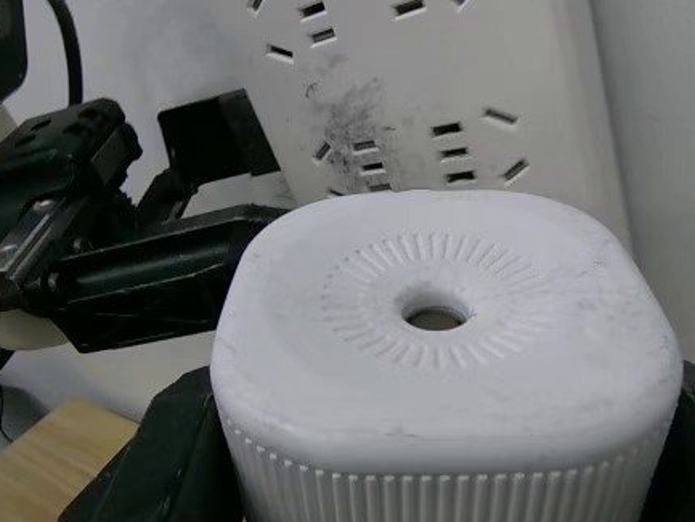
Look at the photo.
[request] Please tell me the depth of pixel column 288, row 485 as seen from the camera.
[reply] ~6.7cm
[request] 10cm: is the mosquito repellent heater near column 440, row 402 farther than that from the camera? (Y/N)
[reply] N
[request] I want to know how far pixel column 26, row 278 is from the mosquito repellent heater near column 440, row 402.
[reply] ~12.3cm
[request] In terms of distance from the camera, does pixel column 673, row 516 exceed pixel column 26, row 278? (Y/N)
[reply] N
